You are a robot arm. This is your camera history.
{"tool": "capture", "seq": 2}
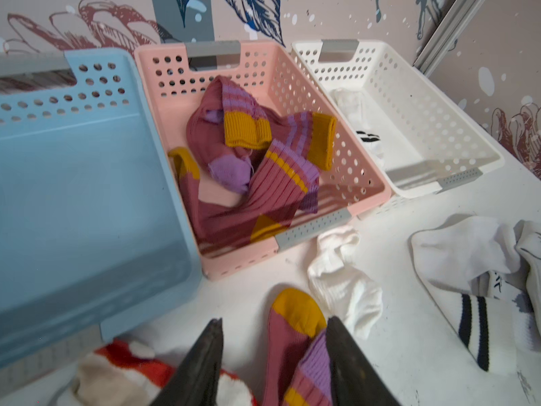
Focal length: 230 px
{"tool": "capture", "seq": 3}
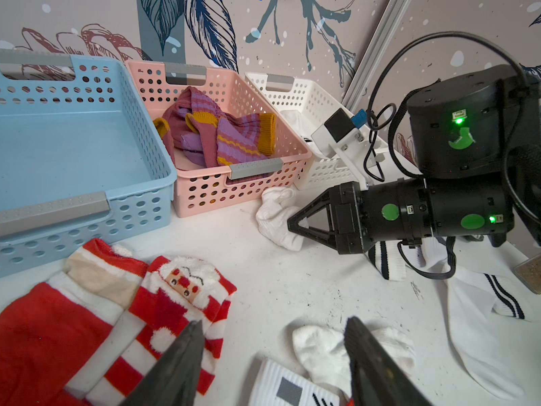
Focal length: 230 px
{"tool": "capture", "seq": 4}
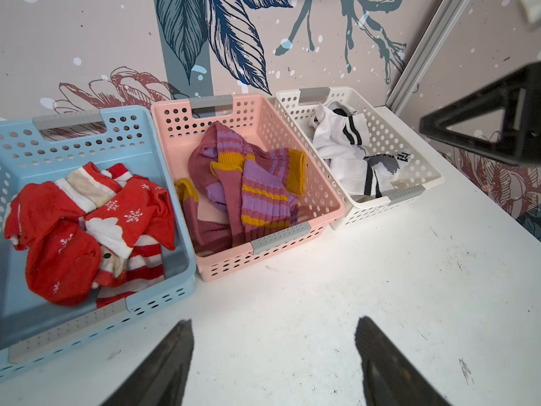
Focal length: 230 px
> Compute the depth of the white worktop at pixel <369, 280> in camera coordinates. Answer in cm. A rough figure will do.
35
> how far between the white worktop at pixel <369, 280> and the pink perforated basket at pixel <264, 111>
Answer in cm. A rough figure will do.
34
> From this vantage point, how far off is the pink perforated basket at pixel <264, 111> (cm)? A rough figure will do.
46
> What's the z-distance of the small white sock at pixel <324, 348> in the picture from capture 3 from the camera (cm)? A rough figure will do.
23
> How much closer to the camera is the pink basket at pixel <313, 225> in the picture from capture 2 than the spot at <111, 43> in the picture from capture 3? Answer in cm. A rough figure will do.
21
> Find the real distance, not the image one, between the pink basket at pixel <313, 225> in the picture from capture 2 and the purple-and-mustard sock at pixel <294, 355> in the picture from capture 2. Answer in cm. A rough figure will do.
12
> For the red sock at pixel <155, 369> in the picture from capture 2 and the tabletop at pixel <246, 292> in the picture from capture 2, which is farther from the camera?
tabletop
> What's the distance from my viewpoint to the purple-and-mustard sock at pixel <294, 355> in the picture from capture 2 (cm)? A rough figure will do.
21
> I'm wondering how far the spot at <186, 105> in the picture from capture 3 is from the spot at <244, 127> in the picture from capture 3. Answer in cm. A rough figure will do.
11
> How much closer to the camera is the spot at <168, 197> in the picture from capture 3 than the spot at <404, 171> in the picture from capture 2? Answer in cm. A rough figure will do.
13
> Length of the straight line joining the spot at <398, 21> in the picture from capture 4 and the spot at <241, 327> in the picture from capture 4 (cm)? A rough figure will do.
74
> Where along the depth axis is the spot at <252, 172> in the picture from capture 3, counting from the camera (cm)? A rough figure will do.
29
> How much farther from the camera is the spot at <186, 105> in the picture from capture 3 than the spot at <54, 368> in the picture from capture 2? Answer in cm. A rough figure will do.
28
